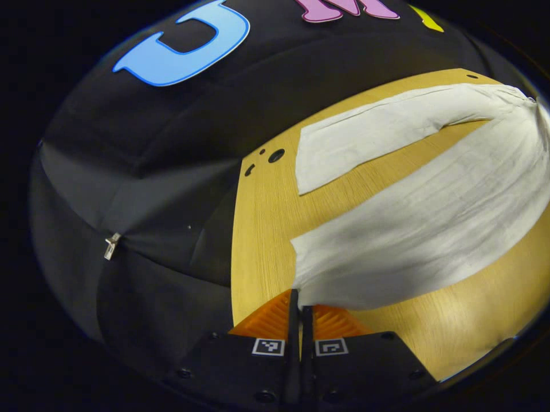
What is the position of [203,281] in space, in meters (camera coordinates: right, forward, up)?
(-0.276, 0.591, -0.309)

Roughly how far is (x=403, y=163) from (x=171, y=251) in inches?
27.73

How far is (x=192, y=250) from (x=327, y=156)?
0.566m

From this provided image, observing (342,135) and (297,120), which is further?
(297,120)

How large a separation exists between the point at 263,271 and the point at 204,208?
1.436 feet

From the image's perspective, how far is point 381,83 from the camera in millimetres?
386

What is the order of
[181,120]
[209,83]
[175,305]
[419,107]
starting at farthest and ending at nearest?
1. [175,305]
2. [181,120]
3. [209,83]
4. [419,107]

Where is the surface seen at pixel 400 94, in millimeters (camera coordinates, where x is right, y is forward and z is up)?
(302, 302, 332)

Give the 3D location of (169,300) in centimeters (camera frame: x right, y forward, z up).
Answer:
(-38.0, 47.5, -35.6)

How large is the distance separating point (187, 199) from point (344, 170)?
0.511 meters

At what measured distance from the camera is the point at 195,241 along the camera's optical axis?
2.013 ft

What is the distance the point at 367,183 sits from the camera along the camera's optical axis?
248mm

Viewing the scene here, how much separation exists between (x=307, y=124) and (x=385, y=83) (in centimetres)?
32.8

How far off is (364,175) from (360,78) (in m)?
0.399

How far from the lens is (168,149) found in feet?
1.494

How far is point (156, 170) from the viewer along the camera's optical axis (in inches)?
19.41

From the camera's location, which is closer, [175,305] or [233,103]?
[233,103]

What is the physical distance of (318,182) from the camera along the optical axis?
317mm

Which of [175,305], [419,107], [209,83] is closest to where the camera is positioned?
[419,107]

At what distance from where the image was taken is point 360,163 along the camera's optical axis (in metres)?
0.282

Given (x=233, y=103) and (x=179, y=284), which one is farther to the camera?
(x=179, y=284)

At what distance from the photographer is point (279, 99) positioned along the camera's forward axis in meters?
0.426

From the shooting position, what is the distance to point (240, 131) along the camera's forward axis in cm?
50.7
